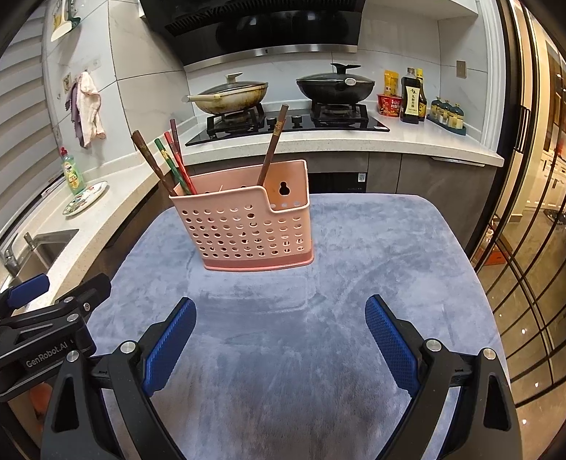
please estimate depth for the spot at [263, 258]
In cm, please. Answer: Approximately 33.3 cm.
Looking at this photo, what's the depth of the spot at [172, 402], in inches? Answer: Approximately 7.4 in.
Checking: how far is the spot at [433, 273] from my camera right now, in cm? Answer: Approximately 29.2 cm.
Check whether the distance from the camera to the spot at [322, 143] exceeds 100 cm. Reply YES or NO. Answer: NO.
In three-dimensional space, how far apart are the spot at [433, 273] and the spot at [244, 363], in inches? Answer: Approximately 11.9 in.
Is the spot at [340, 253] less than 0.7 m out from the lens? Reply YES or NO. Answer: YES.
